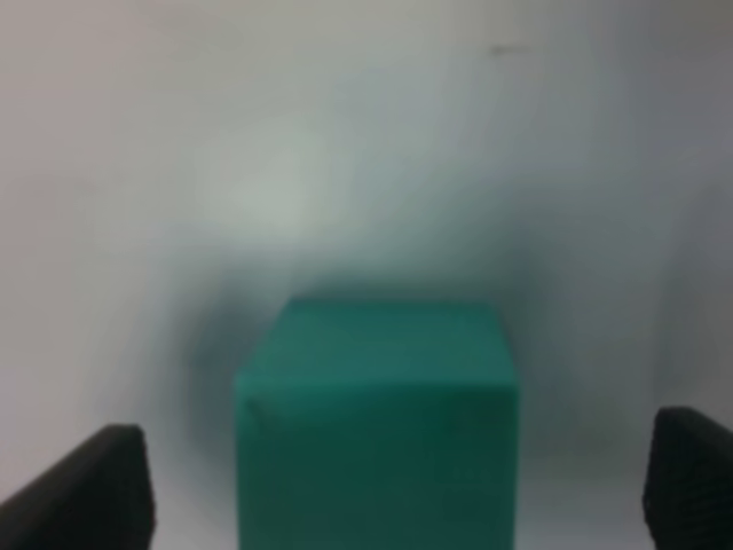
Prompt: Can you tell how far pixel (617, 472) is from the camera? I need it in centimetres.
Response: 13.6 centimetres, roughly.

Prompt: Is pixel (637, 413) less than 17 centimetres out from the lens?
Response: yep

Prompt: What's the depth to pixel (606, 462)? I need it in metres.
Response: I'd estimate 0.136 metres.

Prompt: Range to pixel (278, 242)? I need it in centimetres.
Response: Roughly 13.4 centimetres.

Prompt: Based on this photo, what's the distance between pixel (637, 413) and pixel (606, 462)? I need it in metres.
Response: Straight line: 0.011 metres.

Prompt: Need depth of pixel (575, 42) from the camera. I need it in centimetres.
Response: About 12.3 centimetres from the camera.

